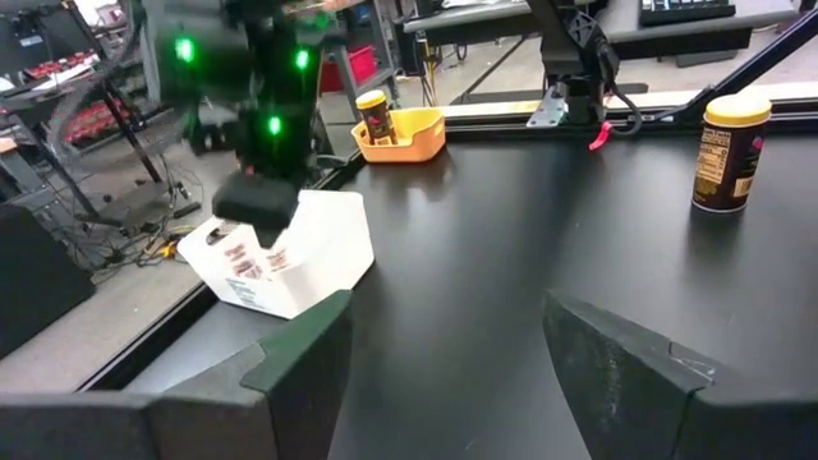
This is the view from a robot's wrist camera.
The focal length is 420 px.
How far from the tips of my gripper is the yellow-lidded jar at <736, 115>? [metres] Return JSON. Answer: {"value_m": 0.409}
